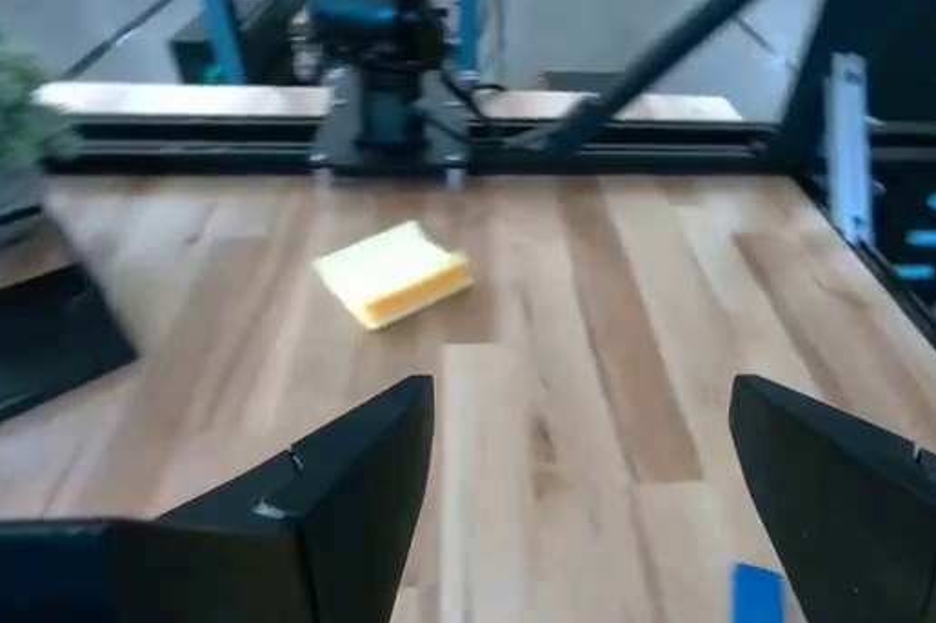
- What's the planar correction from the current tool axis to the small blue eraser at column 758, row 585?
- right: 8.4 centimeters; down: 14.8 centimeters
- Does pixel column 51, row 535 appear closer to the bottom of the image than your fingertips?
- yes
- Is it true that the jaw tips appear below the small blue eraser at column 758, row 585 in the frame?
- no
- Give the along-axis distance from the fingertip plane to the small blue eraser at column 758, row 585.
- 10.2 centimeters
